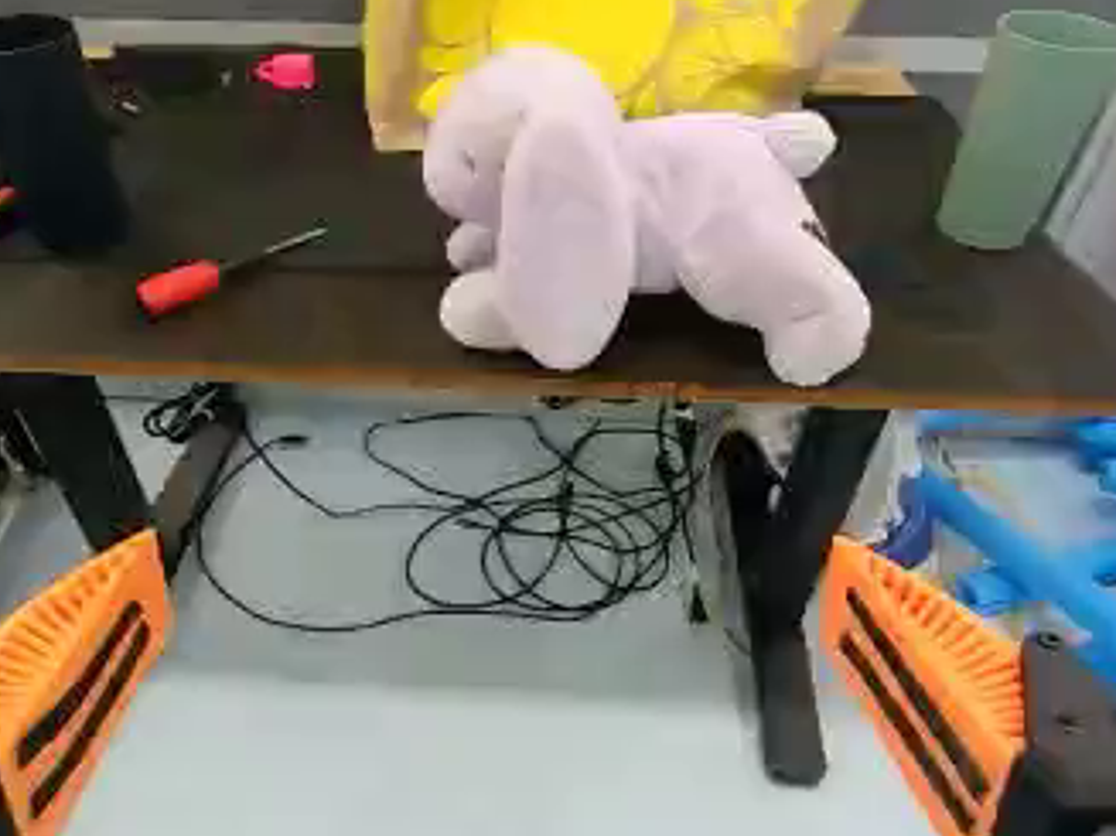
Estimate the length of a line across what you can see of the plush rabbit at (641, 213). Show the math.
Actual size ≈ 24.7 cm
Endpoints: (435, 199), (816, 226)
Size in the image = √((816 - 435)² + (226 - 199)²) = 382 px
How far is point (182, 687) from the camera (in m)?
1.039
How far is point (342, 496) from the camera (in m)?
1.288
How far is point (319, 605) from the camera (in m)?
1.132
